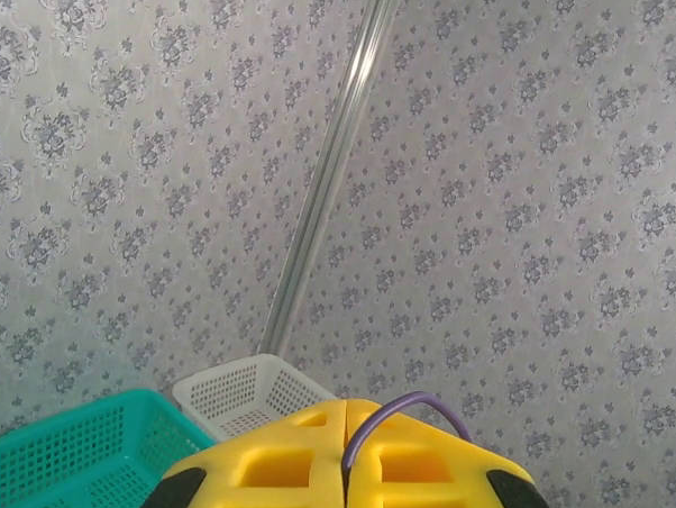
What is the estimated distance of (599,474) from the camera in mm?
657

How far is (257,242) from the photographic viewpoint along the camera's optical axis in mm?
810

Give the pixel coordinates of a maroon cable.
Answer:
(407, 402)

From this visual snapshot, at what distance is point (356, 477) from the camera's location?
0.061 metres

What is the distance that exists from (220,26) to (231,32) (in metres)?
0.021

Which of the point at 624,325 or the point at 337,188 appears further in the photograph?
the point at 337,188

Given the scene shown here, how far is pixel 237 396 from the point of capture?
87.2cm

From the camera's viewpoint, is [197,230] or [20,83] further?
[197,230]

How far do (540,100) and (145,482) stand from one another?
2.751 feet

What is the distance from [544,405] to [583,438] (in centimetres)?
7.1

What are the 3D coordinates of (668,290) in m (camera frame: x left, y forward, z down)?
(-0.459, 0.603, 0.051)

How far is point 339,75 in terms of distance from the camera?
804 mm

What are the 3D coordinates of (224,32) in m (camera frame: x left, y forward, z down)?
(0.150, 0.579, -0.292)

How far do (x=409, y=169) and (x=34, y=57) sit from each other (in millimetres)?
562

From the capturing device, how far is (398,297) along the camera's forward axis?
821 millimetres

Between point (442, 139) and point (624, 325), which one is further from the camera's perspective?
point (442, 139)

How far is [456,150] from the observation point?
0.747 meters

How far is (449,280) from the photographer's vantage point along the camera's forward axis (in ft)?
2.514
